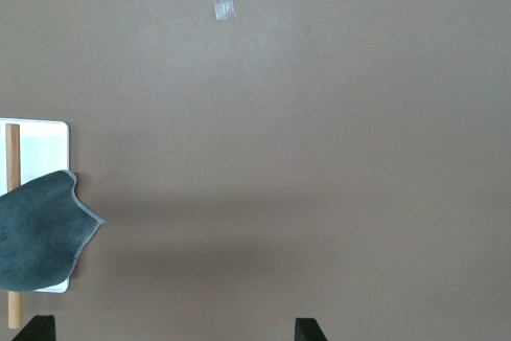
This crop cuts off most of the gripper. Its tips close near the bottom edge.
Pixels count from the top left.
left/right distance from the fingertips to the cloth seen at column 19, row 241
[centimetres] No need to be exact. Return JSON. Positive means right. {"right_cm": -19}
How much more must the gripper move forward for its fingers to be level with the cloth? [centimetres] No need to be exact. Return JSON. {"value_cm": 28}
